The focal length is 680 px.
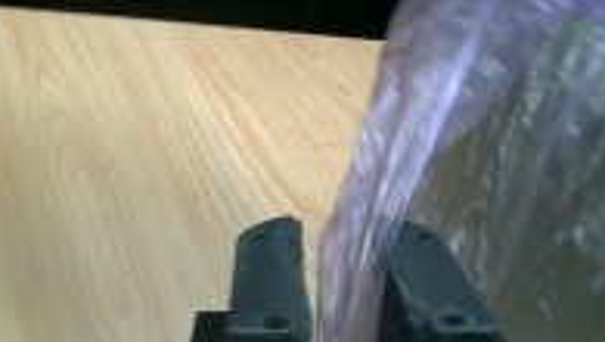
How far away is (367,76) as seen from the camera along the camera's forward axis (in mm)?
559

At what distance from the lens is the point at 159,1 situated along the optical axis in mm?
1433

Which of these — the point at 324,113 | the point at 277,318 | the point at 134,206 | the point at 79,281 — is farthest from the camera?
the point at 324,113

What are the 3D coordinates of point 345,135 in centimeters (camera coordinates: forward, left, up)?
(47.0, -2.9, 2.4)

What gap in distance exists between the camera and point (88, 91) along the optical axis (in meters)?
0.41

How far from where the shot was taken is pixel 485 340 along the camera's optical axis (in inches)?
2.96

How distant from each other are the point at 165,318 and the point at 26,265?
0.212ft

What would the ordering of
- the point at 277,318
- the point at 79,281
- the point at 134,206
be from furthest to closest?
1. the point at 134,206
2. the point at 79,281
3. the point at 277,318

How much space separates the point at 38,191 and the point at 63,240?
36 mm

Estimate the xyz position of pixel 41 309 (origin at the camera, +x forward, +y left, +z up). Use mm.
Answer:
(271, 108, -57)

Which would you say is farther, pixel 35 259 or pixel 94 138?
pixel 94 138

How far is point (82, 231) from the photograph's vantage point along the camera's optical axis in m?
0.31

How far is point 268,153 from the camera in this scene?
16.49 inches

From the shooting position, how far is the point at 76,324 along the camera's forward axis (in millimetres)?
270

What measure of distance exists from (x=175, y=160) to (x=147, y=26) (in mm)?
161

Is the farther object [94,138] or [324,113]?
[324,113]

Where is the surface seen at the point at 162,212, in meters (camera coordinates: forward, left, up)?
(0.343, 0.072, -0.022)

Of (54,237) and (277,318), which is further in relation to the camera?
(54,237)

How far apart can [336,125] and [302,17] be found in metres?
1.15

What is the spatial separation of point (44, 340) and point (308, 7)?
1.38m

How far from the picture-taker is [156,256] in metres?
0.32

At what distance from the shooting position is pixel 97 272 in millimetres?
297

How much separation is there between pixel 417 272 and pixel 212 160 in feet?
1.02
